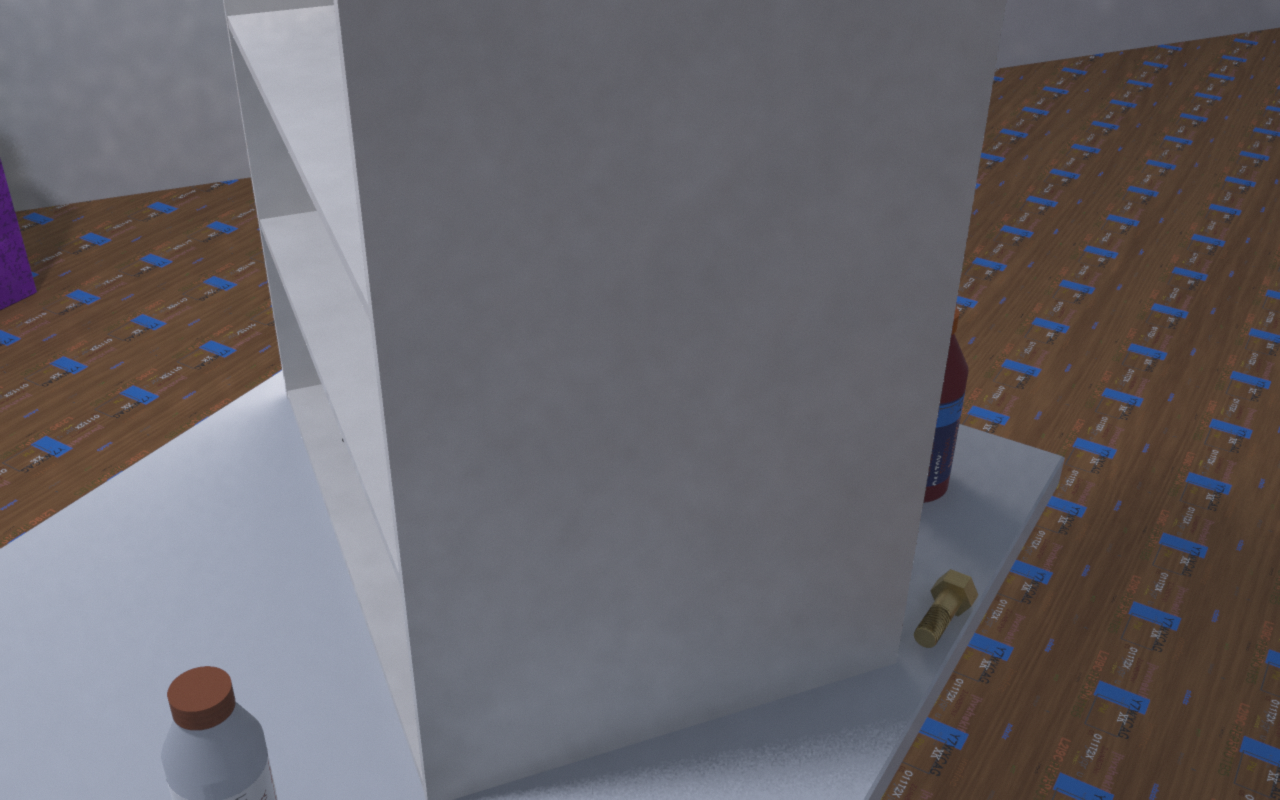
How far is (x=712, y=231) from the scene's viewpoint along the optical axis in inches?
24.10

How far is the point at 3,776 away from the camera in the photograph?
75.6 cm

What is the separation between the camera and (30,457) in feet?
6.740

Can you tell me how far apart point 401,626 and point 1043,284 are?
1.995 m

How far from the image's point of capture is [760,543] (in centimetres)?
73.4

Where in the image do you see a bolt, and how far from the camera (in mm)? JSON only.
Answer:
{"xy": [945, 605], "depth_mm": 857}

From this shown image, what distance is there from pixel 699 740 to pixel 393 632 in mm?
209

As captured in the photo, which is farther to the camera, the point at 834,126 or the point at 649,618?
the point at 649,618

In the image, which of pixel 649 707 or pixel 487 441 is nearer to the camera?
pixel 487 441

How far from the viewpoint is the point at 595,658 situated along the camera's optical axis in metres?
0.731

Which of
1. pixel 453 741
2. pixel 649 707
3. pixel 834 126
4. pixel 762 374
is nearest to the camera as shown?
pixel 834 126

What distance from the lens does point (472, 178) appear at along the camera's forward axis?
551 mm

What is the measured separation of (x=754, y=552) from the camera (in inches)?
28.98

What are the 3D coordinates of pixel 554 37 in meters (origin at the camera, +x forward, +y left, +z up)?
(0.533, 0.034, 0.146)

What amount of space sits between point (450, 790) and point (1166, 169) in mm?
2760

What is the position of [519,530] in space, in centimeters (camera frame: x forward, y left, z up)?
(66.1, 6.0, -6.5)

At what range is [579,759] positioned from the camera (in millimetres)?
770

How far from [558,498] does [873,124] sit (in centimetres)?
23.6
